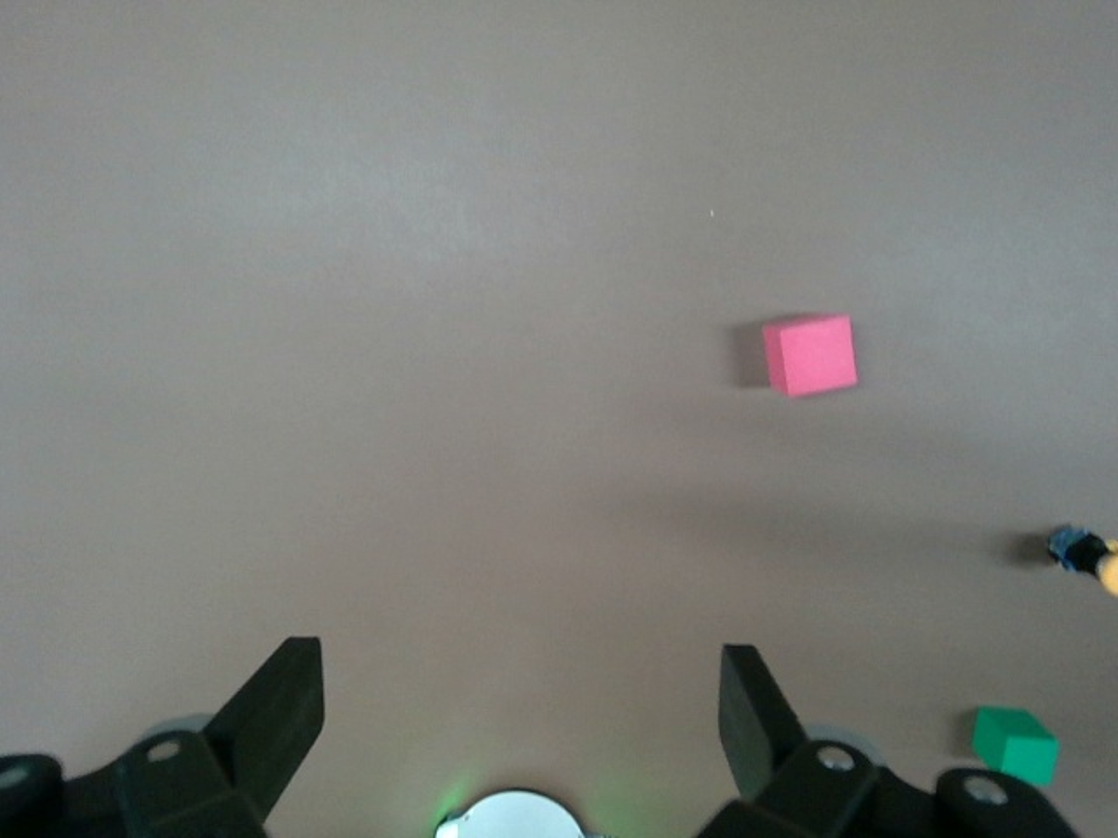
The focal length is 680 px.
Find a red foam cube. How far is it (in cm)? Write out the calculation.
Pixel: (809, 350)
Edges: (767, 362), (853, 349)
Size in the image = √((853 − 767)² + (362 − 349)²) = 87 px
Physical size ≈ 7.2 cm
Distance = focal length × physical size / size in the image = 680 × 7.2 / 87 = 56.3 cm
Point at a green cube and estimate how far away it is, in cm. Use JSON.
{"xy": [1010, 742], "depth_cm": 64.9}
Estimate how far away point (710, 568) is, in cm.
68.2
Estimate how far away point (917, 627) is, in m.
0.684
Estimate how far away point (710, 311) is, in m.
0.633
